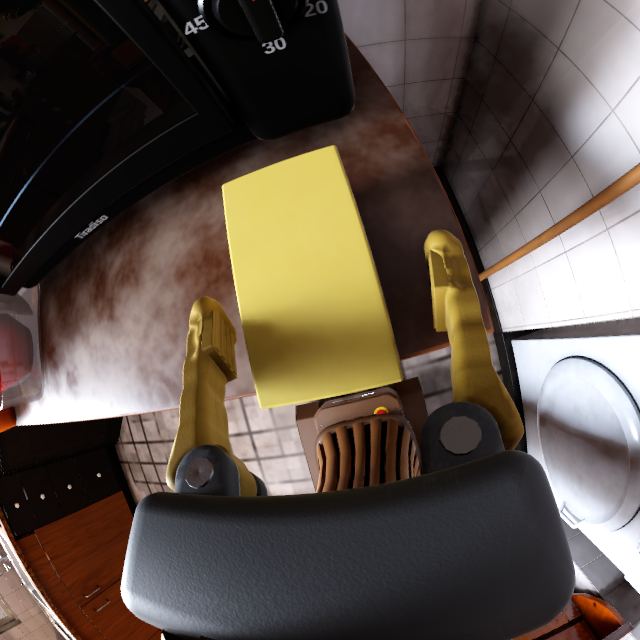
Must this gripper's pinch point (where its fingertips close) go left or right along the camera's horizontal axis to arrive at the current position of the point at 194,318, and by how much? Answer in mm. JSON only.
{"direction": "left", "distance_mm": 60}

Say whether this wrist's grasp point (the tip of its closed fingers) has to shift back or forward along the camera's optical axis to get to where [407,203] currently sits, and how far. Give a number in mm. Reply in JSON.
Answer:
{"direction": "forward", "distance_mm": 42}

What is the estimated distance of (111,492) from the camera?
3.582ft

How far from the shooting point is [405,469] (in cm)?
62.5

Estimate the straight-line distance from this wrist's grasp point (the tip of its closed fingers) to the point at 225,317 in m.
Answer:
0.050

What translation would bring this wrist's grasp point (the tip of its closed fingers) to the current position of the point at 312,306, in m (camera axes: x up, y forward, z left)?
(-0.011, -0.023, 0.004)

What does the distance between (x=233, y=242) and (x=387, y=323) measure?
7.6 cm

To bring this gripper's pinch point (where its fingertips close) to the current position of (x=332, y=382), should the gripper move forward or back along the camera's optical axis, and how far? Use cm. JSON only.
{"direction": "back", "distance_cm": 2.7}

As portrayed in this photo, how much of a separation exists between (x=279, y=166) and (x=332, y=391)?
4.10 inches

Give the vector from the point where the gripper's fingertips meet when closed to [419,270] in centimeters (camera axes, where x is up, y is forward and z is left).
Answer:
(1.5, 3.7, -6.3)

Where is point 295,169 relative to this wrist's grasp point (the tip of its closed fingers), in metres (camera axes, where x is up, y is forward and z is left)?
(0.053, -0.016, 0.012)

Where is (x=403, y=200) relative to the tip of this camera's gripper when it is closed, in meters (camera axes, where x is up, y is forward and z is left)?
(0.066, 0.042, -0.057)

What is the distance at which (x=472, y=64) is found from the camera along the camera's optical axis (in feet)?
1.456

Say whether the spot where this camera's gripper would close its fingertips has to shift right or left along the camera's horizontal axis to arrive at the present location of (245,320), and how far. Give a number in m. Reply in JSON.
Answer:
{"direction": "left", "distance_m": 0.032}

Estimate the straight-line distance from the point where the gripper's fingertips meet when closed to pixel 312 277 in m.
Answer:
0.022

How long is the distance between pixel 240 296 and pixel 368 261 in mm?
55

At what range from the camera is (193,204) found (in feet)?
0.694

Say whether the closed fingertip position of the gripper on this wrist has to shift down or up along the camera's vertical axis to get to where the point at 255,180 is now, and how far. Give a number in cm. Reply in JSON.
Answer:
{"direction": "up", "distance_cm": 5.0}

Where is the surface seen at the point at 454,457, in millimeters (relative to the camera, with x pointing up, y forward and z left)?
(-28, 48, -27)

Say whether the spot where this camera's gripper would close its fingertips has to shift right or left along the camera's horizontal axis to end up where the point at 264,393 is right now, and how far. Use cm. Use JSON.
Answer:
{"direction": "left", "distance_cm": 2.4}
